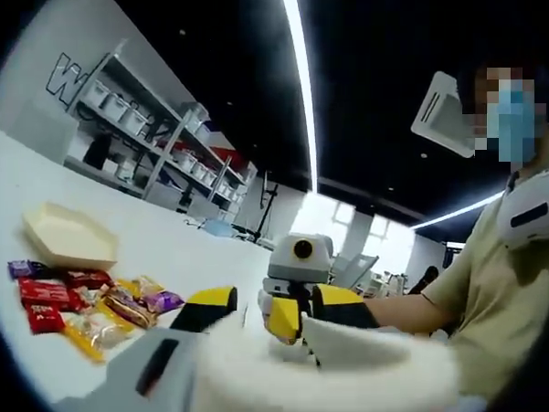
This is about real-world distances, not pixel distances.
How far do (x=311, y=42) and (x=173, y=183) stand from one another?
2970 mm

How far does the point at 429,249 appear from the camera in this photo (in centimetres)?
425.2

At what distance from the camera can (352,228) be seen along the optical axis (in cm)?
524.5

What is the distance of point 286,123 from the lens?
3.231 metres

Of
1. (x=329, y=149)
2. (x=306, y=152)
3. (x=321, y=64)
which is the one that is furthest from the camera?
(x=306, y=152)

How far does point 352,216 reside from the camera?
17.559 ft

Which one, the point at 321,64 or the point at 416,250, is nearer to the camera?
the point at 321,64

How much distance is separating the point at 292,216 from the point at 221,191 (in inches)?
95.14

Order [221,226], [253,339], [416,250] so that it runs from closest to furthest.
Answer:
[253,339] < [221,226] < [416,250]

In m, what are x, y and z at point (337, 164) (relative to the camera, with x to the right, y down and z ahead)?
(1.351, -0.875, 3.914)

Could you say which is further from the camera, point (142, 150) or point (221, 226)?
point (142, 150)

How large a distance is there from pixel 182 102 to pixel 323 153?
9.233 ft

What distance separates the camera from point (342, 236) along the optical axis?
5230 mm

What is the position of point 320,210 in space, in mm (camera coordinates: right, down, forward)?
(1340, 136, 5559)

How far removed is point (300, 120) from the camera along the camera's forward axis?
9.837 feet

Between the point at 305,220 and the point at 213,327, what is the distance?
18.239ft

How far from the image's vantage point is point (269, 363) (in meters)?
0.195

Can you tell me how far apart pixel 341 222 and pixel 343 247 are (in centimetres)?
71.8

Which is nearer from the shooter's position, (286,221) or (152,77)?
(152,77)

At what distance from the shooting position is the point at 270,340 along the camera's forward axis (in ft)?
0.854

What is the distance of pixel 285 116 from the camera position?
3.029 metres

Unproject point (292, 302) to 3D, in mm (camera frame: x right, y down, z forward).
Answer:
(15, 77, 140)

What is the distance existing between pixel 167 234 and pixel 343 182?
14.861ft
